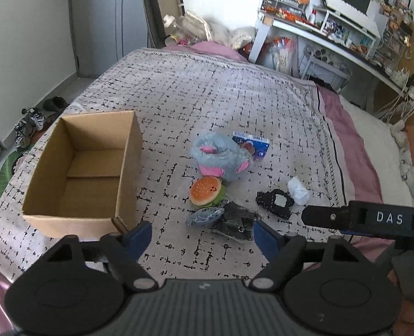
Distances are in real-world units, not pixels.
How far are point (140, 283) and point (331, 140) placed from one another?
1.942ft

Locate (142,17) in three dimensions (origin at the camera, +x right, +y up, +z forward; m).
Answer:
(-0.423, 1.005, 1.020)

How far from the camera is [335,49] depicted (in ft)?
2.023

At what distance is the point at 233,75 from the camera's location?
25.04 inches

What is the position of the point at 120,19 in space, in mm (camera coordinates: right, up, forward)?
(-597, 1043, 1033)

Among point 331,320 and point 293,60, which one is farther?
point 293,60

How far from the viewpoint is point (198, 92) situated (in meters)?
0.540

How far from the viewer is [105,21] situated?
3.417 ft

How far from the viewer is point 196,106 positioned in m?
0.487

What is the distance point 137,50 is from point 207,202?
745 millimetres

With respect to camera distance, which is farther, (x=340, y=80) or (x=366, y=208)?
(x=340, y=80)

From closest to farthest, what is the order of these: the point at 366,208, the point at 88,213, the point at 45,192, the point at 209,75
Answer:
the point at 366,208 < the point at 45,192 < the point at 88,213 < the point at 209,75

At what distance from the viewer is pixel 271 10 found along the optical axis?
0.734 meters

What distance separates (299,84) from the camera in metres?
0.697

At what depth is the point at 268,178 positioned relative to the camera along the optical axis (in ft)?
1.223

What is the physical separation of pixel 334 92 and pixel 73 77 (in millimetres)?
1984

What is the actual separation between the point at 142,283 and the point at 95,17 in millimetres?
1694

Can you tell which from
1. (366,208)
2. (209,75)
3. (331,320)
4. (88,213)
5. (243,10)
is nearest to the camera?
(331,320)

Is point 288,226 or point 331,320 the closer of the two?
point 331,320

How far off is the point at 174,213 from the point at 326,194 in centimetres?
31.3

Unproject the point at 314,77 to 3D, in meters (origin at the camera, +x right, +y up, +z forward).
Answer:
(0.697, 0.594, 1.102)

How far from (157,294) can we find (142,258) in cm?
24.1

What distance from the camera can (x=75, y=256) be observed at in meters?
0.067
